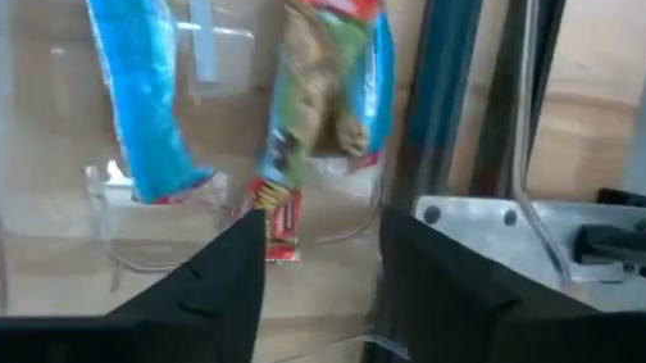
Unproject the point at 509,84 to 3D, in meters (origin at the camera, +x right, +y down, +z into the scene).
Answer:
(0.104, -0.055, 0.240)

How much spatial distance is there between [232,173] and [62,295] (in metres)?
0.097

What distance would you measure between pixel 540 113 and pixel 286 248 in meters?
0.166

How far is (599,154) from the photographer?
0.299m

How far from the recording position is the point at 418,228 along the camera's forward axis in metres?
0.094

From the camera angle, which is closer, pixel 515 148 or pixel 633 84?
pixel 515 148

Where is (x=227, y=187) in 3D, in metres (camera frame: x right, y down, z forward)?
(-0.048, 0.003, 0.205)

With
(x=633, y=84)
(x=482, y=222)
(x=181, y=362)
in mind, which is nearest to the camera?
(x=181, y=362)

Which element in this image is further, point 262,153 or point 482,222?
point 482,222

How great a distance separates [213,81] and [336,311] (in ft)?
0.485

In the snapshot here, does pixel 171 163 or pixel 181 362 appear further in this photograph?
pixel 171 163

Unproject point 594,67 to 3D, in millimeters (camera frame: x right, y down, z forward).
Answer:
(175, -74, 278)

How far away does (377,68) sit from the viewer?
0.185 meters

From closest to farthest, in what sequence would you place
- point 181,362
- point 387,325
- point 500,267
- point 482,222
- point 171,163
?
point 181,362 → point 500,267 → point 171,163 → point 482,222 → point 387,325

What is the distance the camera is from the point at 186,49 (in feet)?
0.597

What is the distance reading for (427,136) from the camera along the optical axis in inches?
8.61

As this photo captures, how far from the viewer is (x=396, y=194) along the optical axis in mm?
234

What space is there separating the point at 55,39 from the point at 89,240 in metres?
0.090

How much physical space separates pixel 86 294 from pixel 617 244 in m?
0.306

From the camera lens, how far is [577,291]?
0.932 ft

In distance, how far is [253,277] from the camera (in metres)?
0.086

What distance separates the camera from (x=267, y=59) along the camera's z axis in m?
0.196

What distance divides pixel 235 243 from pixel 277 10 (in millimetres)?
143
